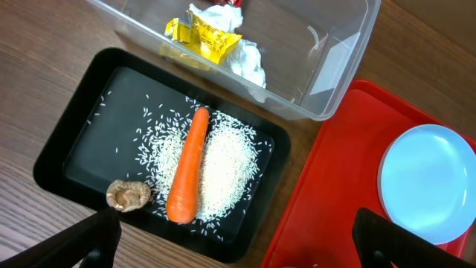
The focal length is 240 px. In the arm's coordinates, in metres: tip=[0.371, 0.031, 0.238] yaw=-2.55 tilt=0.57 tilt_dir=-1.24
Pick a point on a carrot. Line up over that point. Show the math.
Carrot: at (182, 199)
Where the gripper would land: (209, 175)
Gap right in the picture ≈ -0.034 m
Gap up in the picture ≈ -0.027 m
Picture right, in the arm's axes = (cos(yaw), sin(yaw)) = (cos(-2.55), sin(-2.55)) = (-0.830, -0.558)
Picture up, in the arm's axes = (-sin(yaw), cos(yaw)) = (0.558, -0.830)
Move = gap right · picture right + gap up · picture up = -0.034 · (-0.830, -0.558) + (-0.027) · (0.558, -0.830) = (0.013, 0.041) m
Target = tip + move = (0.371, 0.031) + (0.013, 0.041) = (0.384, 0.072) m
Length of the move = √(0.013² + 0.041²) = 0.043 m
Lined up before moving (within 0.02 m)? 0.043 ≥ 0.02, so no
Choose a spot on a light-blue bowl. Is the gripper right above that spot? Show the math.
Light-blue bowl: at (427, 171)
Where the gripper would land: (209, 175)
Gap right in the picture ≈ 0.358 m
Gap up in the picture ≈ 0.003 m
Picture right, in the arm's axes = (cos(yaw), sin(yaw)) = (cos(-2.55), sin(-2.55)) = (-0.830, -0.558)
Picture up, in the arm's axes = (-sin(yaw), cos(yaw)) = (0.558, -0.830)
Move = gap right · picture right + gap up · picture up = 0.358 · (-0.830, -0.558) + 0.003 · (0.558, -0.830) = (-0.295, -0.202) m
Target = tip + move = (0.371, 0.031) + (-0.295, -0.202) = (0.076, -0.171) m
Length of the move = √((-0.295)² + (-0.202)²) = 0.358 m
Lined up (within 0.02 m)? 0.358 ≥ 0.02, so no
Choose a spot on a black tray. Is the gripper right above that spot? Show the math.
Black tray: at (79, 164)
Where the gripper would land: (209, 175)
Gap right in the picture ≈ -0.168 m
Gap up in the picture ≈ 0.013 m
Picture right, in the arm's axes = (cos(yaw), sin(yaw)) = (cos(-2.55), sin(-2.55)) = (-0.830, -0.558)
Picture up, in the arm's axes = (-sin(yaw), cos(yaw)) = (0.558, -0.830)
Move = gap right · picture right + gap up · picture up = -0.168 · (-0.830, -0.558) + 0.013 · (0.558, -0.830) = (0.147, 0.083) m
Target = tip + move = (0.371, 0.031) + (0.147, 0.083) = (0.518, 0.114) m
Length of the move = √(0.147² + 0.083²) = 0.169 m
Lined up (within 0.02 m)? 0.169 ≥ 0.02, so no
